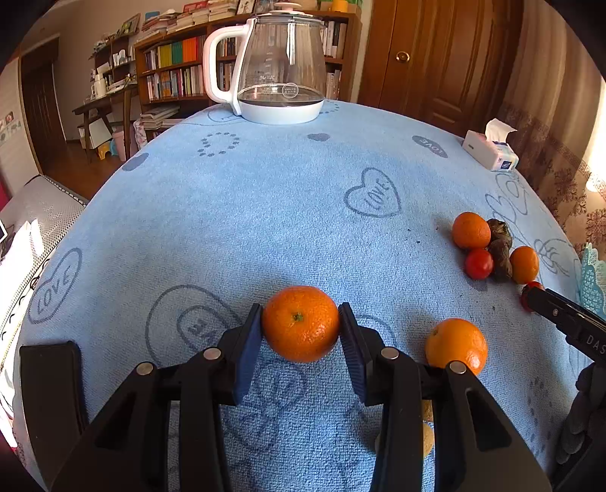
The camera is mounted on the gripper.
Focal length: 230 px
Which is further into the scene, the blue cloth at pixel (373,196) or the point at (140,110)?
The point at (140,110) is more distant.
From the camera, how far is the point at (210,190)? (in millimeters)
Estimated at 195mm.
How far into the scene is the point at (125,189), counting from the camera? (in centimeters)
Approximately 18.3cm.
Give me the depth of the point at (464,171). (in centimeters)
Approximately 29.1cm.
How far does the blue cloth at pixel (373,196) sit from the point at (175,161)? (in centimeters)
I get 21.5cm.
